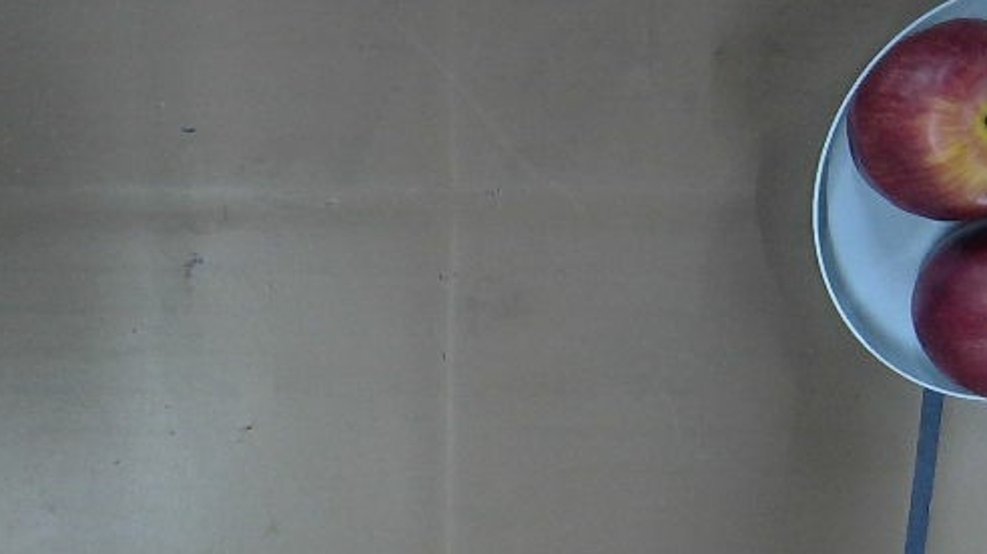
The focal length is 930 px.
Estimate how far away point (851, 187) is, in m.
0.414
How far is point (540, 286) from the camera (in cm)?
43.3
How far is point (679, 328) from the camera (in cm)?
43.7
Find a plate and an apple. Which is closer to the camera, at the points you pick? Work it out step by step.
Plate: pixel (871, 243), depth ~ 42.1 cm
Apple: pixel (947, 119), depth ~ 35.1 cm
Comparison: 35.1 < 42.1
Closer to the camera: apple
